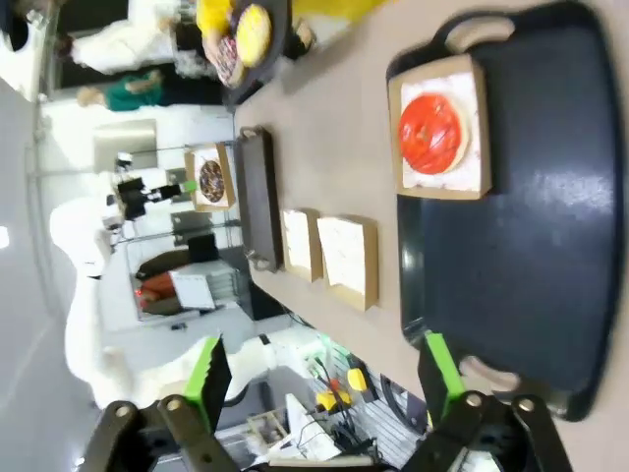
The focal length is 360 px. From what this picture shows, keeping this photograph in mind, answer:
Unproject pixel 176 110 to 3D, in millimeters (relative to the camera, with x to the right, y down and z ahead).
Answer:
(-1802, -1740, 4150)

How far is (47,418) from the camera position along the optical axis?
239.0 centimetres

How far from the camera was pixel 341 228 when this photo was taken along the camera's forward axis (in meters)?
0.595

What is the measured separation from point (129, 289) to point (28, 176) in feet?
6.290

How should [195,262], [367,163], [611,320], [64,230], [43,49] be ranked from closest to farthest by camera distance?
[611,320] → [367,163] → [64,230] → [195,262] → [43,49]

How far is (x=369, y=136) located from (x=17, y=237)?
3.795 meters

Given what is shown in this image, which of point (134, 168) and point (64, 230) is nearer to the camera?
point (64, 230)

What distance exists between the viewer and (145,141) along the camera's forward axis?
4029 millimetres

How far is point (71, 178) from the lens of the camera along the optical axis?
3.638 meters

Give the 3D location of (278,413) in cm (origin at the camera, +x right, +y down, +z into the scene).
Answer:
(-39.5, 178.8, 349.6)

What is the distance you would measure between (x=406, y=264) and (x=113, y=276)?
4.429 m

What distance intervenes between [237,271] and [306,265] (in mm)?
1336

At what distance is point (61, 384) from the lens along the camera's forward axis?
3.022 m

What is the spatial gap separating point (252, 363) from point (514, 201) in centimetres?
90.4

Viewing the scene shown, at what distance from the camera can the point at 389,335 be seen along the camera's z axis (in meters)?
0.560

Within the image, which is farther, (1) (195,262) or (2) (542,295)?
(1) (195,262)

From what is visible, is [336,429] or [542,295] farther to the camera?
[336,429]

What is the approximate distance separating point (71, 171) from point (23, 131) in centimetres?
86.0

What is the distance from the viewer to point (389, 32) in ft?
1.408

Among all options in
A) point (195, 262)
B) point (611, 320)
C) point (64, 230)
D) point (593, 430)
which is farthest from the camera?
point (195, 262)

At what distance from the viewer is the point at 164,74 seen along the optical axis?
247.7cm

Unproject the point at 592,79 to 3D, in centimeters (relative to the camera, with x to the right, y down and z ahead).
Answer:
(23.4, -14.1, 21.2)

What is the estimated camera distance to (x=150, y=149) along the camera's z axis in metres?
4.070
